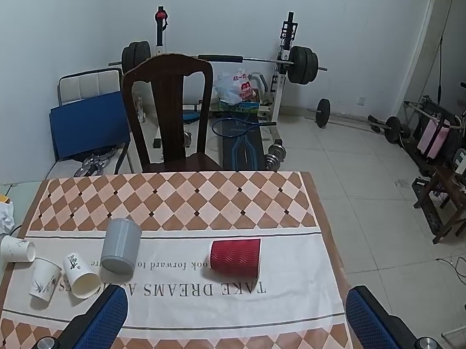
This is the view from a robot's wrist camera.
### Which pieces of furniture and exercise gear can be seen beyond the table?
A wooden chair, barbells and a weight bench

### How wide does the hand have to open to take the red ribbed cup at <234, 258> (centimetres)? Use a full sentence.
Side to side, the width of the red ribbed cup at <234, 258> is about 9.4 cm.

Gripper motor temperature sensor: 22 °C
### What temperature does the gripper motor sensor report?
The gripper motor sensor reports 22 °C.

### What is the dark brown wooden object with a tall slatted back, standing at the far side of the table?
A chair

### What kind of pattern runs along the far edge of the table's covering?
Brown and white diamonds

